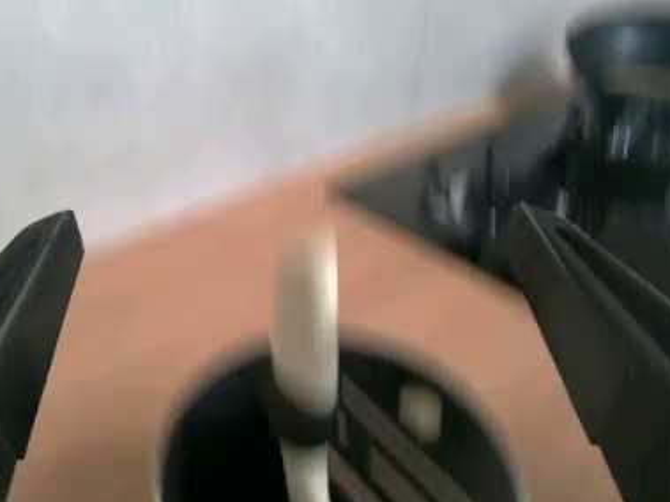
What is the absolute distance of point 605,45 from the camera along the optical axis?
1.03 m

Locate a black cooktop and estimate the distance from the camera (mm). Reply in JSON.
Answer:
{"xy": [626, 158], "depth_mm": 880}

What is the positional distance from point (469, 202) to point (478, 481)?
654 mm

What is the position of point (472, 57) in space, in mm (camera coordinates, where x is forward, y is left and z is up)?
(1084, -242, 348)

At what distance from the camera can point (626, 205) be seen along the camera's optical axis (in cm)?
82.3

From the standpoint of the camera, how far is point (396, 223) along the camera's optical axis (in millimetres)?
797

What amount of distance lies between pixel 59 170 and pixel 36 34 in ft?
0.49

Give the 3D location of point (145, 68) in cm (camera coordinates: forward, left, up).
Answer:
(64.5, 21.9, 21.2)

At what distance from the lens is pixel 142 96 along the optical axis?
2.164 ft

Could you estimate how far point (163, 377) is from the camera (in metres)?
0.52

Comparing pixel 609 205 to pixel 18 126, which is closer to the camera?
pixel 18 126

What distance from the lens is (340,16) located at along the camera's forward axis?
2.743ft

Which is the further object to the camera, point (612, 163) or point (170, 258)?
point (612, 163)

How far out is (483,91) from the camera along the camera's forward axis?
1.17 metres

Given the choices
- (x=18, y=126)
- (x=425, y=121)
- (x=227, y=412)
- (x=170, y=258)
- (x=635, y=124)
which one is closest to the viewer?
(x=227, y=412)

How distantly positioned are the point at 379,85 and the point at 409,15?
0.379 ft

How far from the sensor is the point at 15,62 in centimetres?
53.8

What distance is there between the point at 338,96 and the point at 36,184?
48.0 cm
